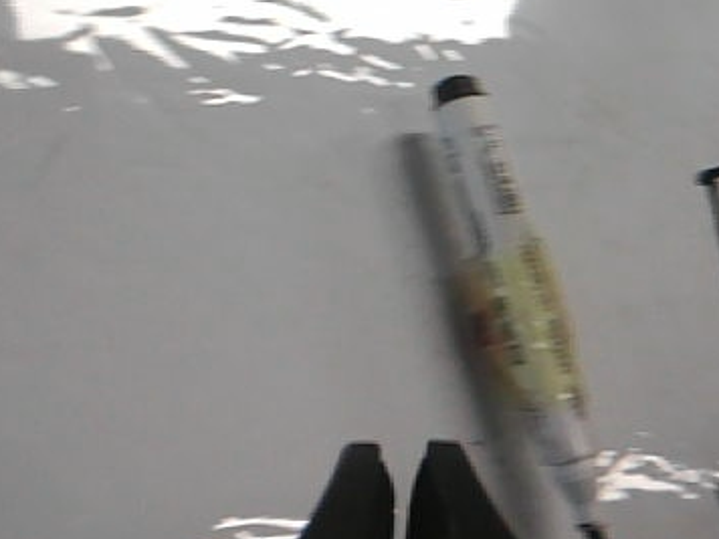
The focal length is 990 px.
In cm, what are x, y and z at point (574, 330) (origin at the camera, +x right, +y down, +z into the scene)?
(6.3, 1.8, 29.1)

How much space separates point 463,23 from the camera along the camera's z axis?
29.7 cm

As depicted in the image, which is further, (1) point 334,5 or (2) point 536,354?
(1) point 334,5

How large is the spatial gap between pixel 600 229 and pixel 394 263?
70 millimetres

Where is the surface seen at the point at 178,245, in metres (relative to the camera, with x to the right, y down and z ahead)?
(-0.046, -0.006, 0.254)

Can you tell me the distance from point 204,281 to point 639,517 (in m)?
0.14

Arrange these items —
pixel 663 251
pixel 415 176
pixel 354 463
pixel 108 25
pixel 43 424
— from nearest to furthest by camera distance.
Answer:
pixel 354 463, pixel 43 424, pixel 108 25, pixel 415 176, pixel 663 251

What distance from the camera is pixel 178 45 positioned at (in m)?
0.26

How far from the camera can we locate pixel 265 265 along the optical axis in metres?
0.26

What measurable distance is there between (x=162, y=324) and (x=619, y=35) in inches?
6.87

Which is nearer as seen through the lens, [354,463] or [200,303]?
[354,463]

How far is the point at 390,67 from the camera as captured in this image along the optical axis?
28.5 cm

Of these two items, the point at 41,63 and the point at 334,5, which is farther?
the point at 334,5

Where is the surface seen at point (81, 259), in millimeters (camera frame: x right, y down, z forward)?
(-67, -3, 245)

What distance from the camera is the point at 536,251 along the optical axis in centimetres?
26.3

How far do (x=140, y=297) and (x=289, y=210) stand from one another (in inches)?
1.78

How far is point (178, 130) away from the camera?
0.26m

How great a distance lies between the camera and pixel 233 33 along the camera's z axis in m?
0.27

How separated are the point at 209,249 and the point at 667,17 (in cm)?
17.7

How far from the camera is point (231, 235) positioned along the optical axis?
259 millimetres

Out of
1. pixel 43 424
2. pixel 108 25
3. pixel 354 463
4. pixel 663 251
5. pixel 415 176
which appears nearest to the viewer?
pixel 354 463

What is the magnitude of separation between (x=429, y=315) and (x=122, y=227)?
0.09m

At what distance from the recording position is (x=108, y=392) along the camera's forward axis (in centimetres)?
24.2
